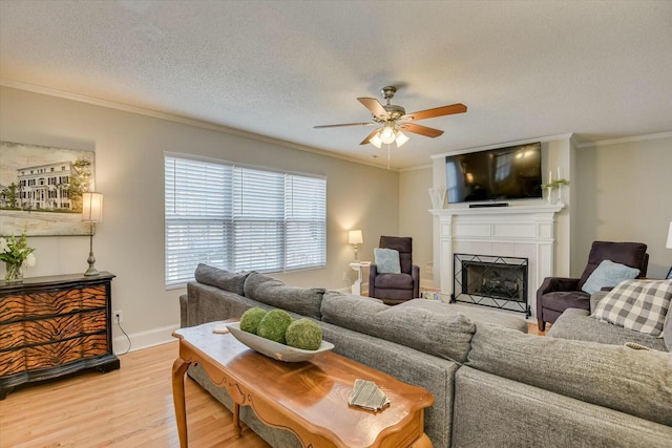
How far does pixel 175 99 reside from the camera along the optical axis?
3.14 metres

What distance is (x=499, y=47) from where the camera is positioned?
221 cm

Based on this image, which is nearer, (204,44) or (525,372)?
(525,372)

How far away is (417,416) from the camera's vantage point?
1.08 m

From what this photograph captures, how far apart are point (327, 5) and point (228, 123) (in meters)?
2.43

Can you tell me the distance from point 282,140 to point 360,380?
3972 millimetres

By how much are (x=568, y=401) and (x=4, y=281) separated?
3.65 m

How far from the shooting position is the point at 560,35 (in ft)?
6.72

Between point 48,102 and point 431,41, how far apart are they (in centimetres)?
329

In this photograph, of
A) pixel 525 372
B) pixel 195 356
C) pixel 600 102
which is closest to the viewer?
pixel 525 372

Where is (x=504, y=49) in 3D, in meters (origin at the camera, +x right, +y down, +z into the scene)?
(1.15, -1.19, 2.23)

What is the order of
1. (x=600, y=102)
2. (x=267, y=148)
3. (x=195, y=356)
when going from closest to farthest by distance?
1. (x=195, y=356)
2. (x=600, y=102)
3. (x=267, y=148)

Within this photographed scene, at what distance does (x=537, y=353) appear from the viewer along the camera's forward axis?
1102 mm

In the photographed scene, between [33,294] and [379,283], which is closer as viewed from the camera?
[33,294]

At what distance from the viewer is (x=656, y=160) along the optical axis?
4.25 meters

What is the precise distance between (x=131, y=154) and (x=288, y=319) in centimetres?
295

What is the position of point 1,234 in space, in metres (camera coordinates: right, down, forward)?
(-2.77, 0.09, 2.70)

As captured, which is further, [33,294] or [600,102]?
[600,102]

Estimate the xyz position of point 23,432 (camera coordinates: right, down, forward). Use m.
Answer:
(-1.94, 1.30, 2.02)

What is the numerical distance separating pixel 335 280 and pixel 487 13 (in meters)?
4.33

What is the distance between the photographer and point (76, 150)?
3.03m

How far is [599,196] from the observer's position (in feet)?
15.4

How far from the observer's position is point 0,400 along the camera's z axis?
2.37 m
